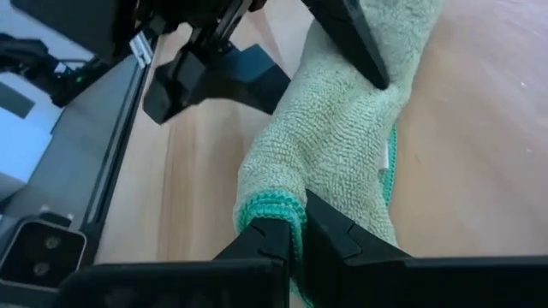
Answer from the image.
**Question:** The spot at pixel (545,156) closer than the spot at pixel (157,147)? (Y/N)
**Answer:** Y

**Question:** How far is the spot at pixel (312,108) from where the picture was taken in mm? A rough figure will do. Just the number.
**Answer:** 122

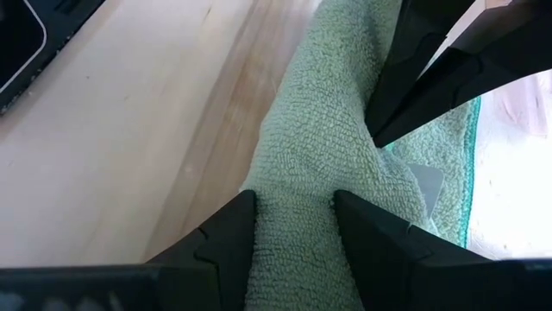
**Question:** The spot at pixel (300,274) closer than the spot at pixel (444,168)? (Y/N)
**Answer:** Y

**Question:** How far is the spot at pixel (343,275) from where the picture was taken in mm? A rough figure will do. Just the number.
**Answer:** 94

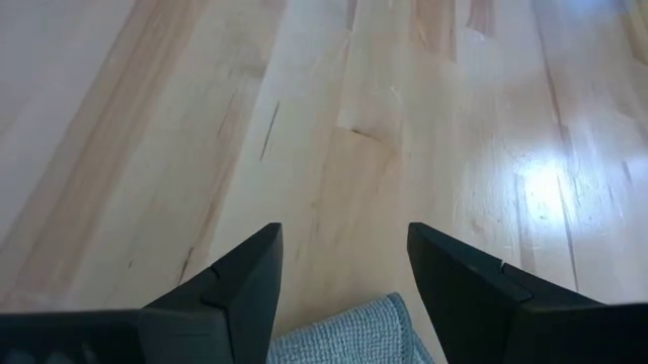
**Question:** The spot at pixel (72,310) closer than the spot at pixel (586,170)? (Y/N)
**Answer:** Y

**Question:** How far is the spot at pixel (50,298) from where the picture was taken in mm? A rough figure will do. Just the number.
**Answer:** 118

